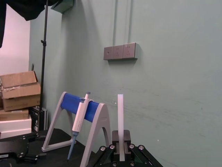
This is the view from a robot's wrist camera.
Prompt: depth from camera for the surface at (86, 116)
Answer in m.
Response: 0.497 m

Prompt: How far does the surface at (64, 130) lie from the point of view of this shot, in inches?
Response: 56.0 in

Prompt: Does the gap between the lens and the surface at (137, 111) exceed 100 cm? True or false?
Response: false

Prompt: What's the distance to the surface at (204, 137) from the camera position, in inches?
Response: 22.5 in

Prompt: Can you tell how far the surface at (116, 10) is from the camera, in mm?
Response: 925 mm

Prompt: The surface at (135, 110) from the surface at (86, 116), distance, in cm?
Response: 39.0 cm

